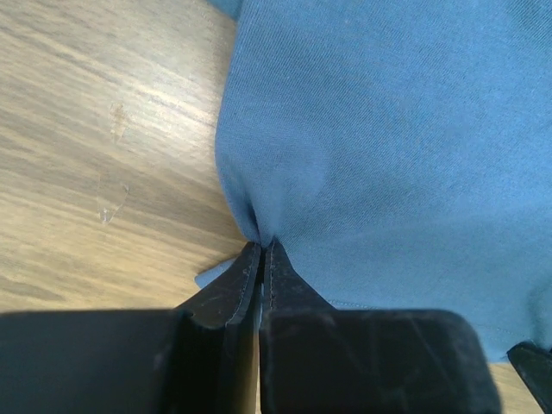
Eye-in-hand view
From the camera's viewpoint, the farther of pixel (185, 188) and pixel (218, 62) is pixel (185, 188).
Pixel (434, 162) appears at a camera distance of 133 mm.
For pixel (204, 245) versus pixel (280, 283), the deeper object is pixel (204, 245).
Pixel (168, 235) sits 148 mm from the camera.
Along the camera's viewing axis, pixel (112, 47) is 111 mm out.
